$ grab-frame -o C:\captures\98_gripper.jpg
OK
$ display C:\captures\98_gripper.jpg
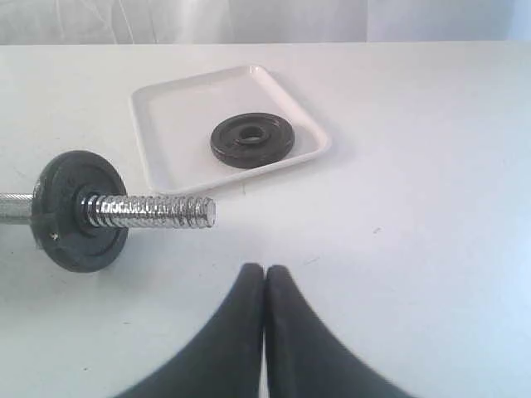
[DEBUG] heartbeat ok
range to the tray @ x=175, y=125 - 0.485 metres
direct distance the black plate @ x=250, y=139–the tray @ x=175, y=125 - 0.105 metres
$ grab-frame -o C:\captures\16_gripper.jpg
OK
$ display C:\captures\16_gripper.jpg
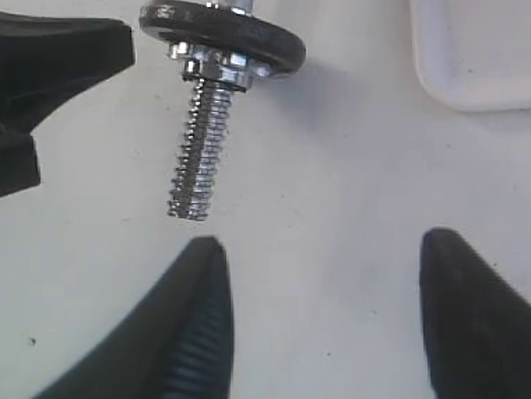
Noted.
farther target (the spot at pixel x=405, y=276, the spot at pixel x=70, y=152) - The spot at pixel x=70, y=152
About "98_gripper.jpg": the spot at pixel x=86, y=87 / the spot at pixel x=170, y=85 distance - 0.132 metres
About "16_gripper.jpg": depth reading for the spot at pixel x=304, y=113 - 0.399 metres
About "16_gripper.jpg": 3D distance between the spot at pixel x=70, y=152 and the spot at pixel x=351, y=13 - 0.200 metres
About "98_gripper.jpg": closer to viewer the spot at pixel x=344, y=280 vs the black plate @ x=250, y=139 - The spot at pixel x=344, y=280
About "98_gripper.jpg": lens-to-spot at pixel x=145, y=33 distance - 0.769 metres
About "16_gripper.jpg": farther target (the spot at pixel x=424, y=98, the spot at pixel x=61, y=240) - The spot at pixel x=61, y=240
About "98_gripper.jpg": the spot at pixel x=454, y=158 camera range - 0.385 metres
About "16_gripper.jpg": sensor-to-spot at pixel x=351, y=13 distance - 0.393 metres
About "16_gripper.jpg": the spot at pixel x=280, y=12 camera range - 0.408 metres
